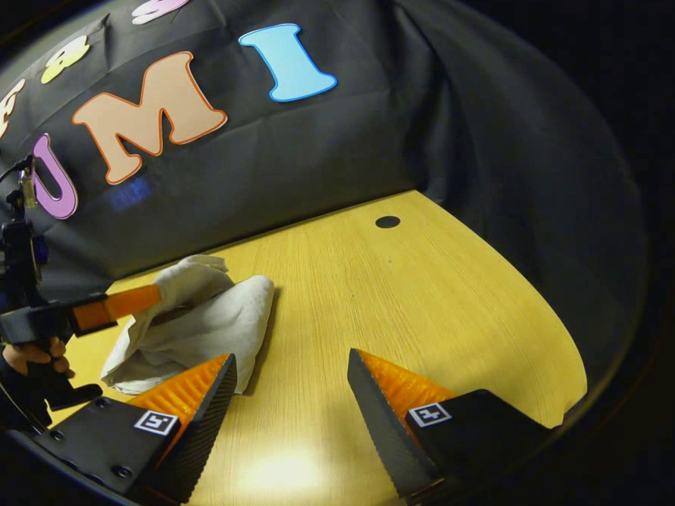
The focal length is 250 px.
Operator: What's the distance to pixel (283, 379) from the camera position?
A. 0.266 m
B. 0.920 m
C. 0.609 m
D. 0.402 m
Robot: A.
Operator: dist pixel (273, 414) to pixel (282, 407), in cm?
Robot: 1.5 cm
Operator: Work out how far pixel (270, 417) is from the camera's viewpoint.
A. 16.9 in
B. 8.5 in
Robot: B.
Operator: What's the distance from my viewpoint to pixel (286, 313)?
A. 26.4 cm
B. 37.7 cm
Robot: B.
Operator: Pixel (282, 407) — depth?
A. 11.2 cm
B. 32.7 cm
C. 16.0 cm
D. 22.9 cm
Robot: D.
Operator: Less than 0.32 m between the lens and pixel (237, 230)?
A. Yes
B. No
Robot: B.
